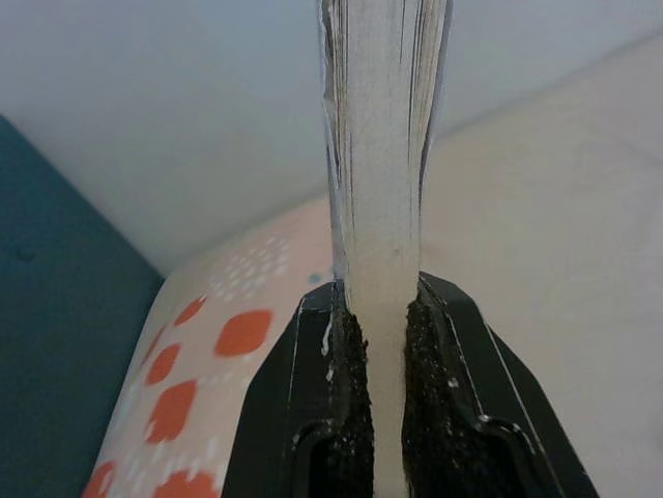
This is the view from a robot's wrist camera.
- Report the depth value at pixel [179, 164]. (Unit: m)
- 0.855 meters.
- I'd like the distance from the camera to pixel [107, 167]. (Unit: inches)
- 33.6 inches.
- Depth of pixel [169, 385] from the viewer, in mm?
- 402 millimeters.
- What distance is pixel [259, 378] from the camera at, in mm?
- 69 millimeters.
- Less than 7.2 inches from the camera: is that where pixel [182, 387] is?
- No.
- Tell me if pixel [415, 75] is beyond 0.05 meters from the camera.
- Yes.
